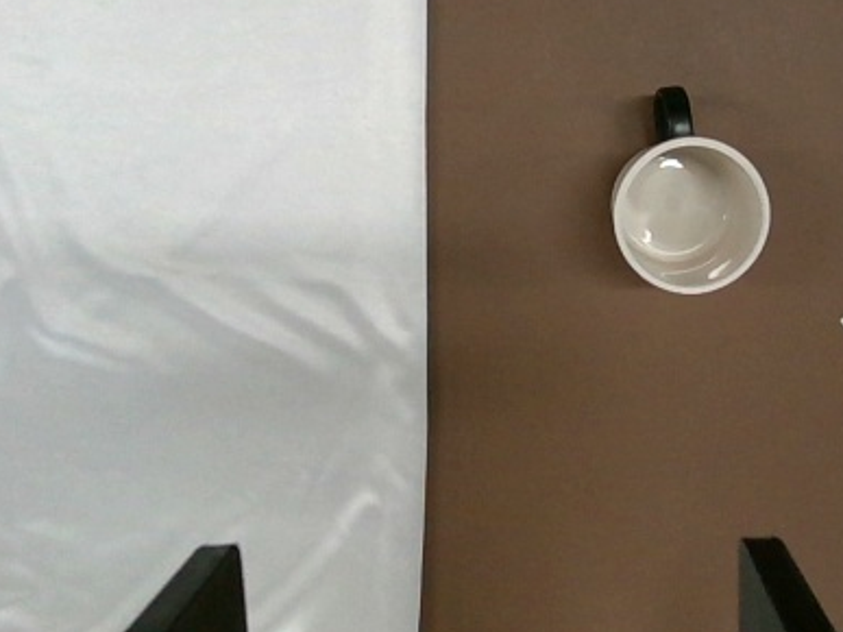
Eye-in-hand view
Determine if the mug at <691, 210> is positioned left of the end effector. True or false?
false
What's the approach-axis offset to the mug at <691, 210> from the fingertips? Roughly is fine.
around 43 centimetres
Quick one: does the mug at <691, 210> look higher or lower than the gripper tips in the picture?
higher
